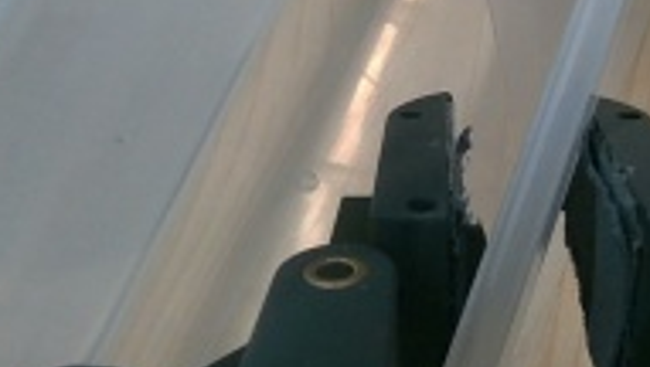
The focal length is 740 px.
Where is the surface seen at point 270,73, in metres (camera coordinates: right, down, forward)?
(-0.014, -0.031, 0.214)

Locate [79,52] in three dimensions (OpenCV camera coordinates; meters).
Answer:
(-0.072, -0.040, 0.237)

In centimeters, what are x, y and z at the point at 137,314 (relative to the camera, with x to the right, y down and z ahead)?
(-4.6, 3.3, 20.0)

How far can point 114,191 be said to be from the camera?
21.5 cm

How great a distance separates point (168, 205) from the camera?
0.209 m

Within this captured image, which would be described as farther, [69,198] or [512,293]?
[69,198]

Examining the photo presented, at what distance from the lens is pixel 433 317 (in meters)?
0.084

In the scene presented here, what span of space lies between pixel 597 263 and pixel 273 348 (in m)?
0.042

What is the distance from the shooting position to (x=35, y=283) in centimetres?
21.3

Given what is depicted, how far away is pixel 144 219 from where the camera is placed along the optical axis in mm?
209

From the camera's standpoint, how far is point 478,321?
0.085 metres

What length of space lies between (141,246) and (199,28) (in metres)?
0.067

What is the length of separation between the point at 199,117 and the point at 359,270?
0.147 meters

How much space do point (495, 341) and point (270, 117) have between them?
0.133m

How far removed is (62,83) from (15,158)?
1.00 inches

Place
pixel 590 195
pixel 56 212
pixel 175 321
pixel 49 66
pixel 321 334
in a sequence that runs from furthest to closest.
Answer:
pixel 49 66, pixel 56 212, pixel 175 321, pixel 590 195, pixel 321 334

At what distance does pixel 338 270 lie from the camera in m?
0.079

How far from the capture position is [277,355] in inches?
2.58

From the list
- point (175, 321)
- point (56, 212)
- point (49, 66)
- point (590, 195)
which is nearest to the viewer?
point (590, 195)

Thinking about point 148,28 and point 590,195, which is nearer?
point 590,195

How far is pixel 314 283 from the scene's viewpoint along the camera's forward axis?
76mm

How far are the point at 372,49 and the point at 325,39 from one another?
0.049 ft

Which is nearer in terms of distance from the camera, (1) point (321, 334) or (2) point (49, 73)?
(1) point (321, 334)
